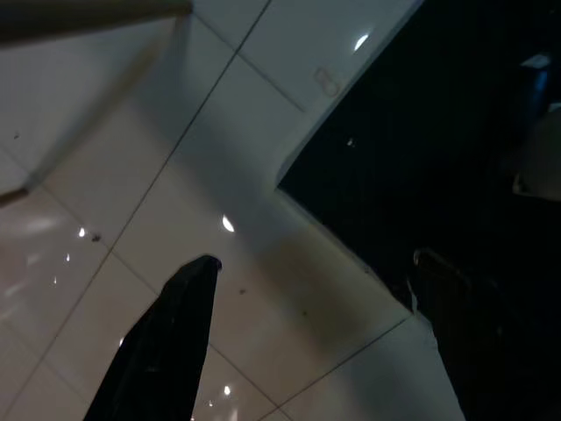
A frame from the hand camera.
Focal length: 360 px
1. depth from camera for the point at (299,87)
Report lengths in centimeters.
Approx. 71.2 centimeters.
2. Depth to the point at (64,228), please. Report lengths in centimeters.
Approx. 93.5 centimeters.
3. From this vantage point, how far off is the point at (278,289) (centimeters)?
Approx. 85.6 centimeters.
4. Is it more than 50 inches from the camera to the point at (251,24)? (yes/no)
No.
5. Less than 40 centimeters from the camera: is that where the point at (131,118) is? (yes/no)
No.
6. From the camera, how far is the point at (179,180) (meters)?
Approx. 0.847 meters.
